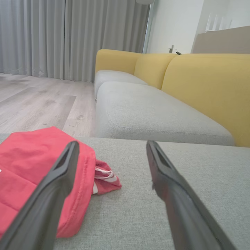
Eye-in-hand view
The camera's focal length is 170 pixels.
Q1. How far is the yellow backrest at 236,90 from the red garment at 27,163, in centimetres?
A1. Between the yellow backrest at 236,90 and the red garment at 27,163, the distance is 93.4 cm.

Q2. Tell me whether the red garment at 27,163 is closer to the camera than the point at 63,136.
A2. yes

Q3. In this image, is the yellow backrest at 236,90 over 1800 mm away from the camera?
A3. no

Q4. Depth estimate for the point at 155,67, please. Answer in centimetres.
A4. Measured from the camera, the point at 155,67 is 185.3 cm away.

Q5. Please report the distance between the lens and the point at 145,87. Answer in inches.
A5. Measured from the camera, the point at 145,87 is 56.1 in away.

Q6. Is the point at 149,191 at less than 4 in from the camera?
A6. no

